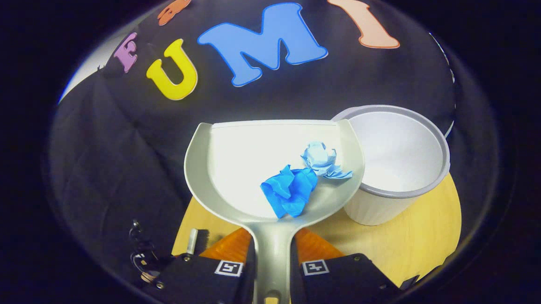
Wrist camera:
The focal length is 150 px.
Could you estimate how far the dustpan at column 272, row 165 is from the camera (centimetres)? 17.6
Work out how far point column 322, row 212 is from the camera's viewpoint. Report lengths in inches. 5.0
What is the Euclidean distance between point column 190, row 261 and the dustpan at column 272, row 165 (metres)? 0.141
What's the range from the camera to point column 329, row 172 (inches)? 6.3
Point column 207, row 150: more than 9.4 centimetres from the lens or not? yes
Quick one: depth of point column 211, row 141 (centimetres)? 19.2
